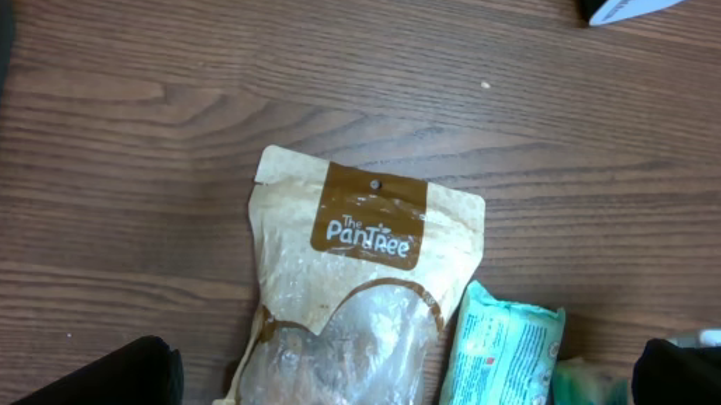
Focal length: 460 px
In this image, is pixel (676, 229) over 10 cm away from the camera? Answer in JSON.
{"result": true}
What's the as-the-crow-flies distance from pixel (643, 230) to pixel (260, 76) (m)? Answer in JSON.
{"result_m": 0.306}
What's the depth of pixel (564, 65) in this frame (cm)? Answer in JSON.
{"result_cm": 33.0}
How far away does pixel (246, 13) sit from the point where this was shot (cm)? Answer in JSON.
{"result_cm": 30.9}
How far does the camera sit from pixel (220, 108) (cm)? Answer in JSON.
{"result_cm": 30.7}
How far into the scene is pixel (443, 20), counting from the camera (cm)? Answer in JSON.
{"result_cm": 32.2}
